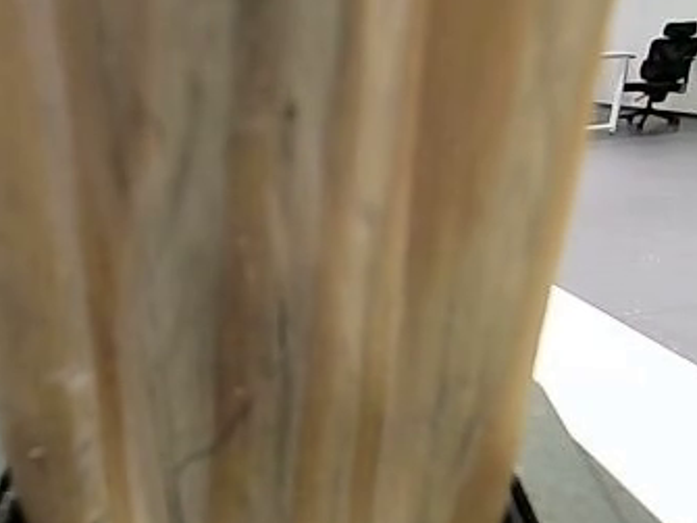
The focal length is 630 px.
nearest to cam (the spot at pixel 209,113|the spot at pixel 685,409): The spot at pixel 209,113
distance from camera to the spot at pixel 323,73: 4.6 centimeters
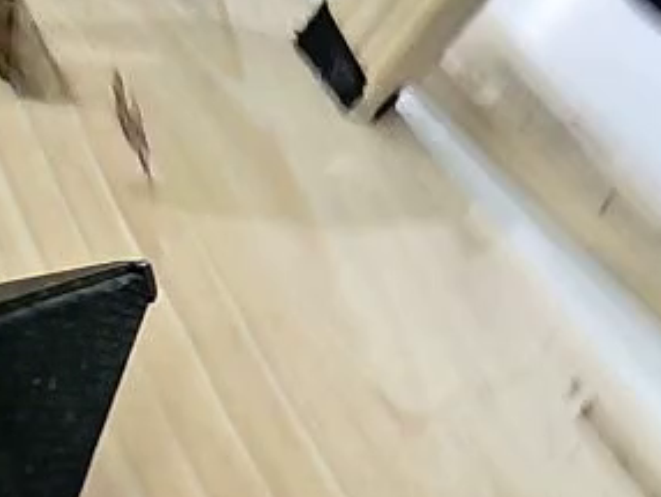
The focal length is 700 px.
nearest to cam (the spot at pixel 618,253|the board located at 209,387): The board located at 209,387
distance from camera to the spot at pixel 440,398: 16.0 centimeters
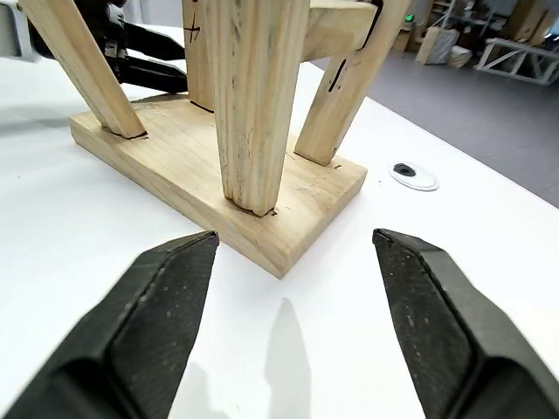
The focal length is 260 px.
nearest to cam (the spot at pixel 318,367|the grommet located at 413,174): The spot at pixel 318,367
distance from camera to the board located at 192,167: 22.3 centimeters
